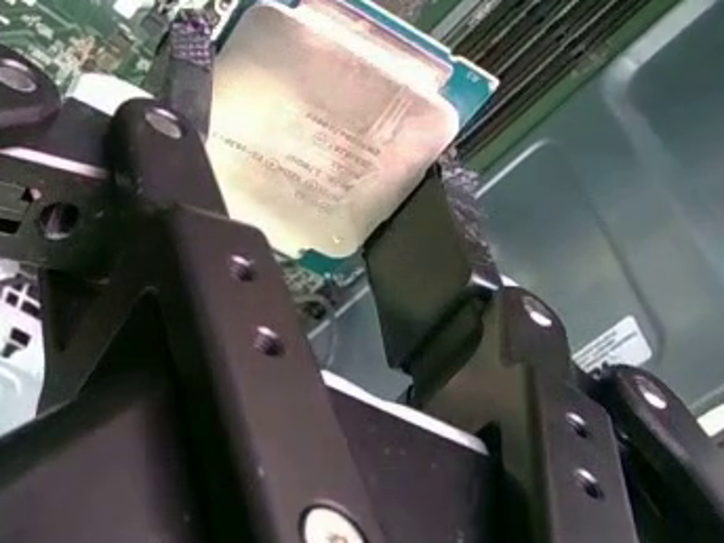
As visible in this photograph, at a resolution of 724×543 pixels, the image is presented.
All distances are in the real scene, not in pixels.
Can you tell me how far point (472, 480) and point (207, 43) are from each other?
80 mm

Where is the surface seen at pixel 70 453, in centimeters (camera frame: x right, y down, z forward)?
(-2.3, 1.4, 6.5)

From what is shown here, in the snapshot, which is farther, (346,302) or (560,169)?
(346,302)

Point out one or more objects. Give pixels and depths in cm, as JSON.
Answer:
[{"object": "cpu", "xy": [344, 108], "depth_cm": 14.0}]

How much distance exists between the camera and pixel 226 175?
0.147 m

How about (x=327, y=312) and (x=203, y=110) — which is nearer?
(x=203, y=110)

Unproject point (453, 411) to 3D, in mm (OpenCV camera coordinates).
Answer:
(12, 19, 117)

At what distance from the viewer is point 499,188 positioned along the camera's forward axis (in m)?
0.322

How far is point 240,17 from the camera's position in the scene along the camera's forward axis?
12.9cm

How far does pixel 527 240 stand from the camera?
0.972 ft

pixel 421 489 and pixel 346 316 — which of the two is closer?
pixel 421 489

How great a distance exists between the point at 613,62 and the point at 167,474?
276 millimetres

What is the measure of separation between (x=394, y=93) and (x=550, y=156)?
18.2 centimetres

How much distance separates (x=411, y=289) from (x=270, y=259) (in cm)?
5.7

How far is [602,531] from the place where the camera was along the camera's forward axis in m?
0.086

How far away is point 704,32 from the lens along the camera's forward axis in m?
0.285

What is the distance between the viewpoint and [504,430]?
100mm

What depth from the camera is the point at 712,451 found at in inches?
4.57
